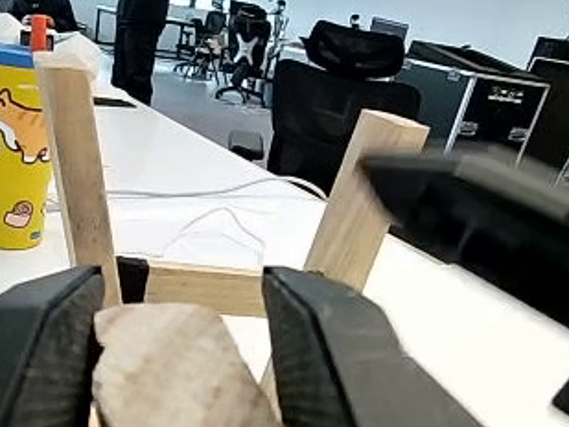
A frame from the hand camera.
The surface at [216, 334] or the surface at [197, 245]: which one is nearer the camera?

the surface at [216, 334]

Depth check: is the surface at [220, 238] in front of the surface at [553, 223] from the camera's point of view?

no

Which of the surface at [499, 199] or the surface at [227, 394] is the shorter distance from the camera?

the surface at [227, 394]

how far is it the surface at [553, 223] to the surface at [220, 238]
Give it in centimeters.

59.6 cm

